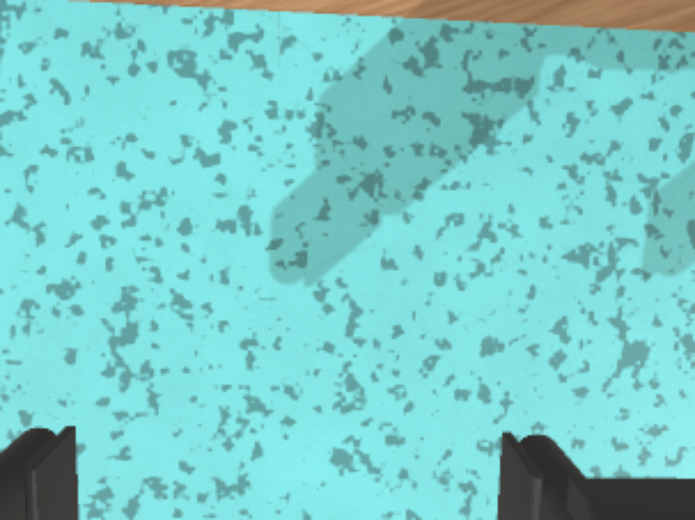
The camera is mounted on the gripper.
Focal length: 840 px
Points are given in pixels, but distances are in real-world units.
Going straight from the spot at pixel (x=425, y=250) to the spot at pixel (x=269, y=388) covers 2 inches.
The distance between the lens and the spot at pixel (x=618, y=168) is 8 inches.
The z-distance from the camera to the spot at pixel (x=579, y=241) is 8 inches.
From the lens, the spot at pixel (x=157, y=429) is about 8 inches away.
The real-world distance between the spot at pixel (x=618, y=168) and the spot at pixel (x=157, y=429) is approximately 5 inches.
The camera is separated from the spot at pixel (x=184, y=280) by 8 inches.
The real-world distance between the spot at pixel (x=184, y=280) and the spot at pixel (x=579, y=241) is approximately 4 inches.
